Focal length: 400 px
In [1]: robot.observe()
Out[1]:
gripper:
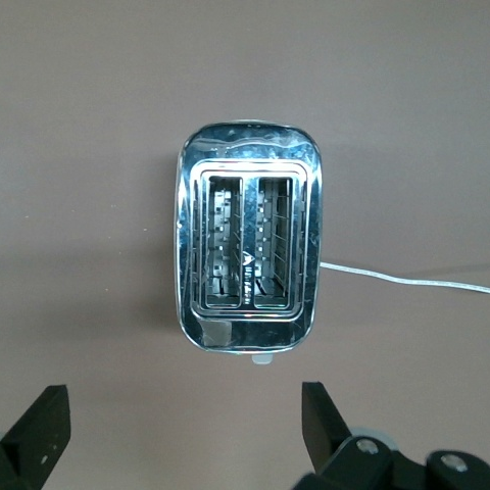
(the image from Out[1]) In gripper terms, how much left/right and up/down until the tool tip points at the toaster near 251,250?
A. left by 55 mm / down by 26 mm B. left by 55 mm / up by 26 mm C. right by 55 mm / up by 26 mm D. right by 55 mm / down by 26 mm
C
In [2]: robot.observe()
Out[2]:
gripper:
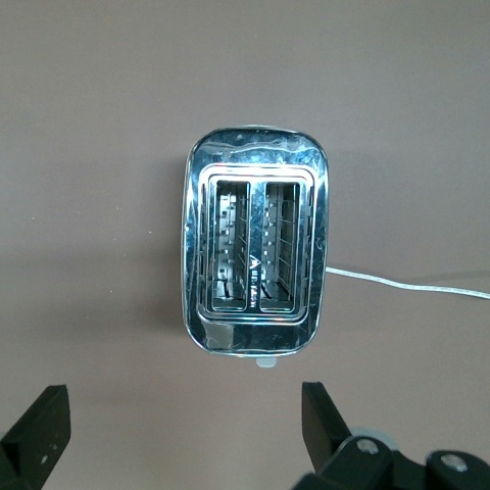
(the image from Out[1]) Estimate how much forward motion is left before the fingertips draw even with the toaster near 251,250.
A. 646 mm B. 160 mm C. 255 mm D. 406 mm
C
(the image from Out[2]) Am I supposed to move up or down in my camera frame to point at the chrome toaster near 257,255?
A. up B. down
A
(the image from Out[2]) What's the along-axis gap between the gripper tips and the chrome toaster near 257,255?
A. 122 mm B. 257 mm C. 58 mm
B
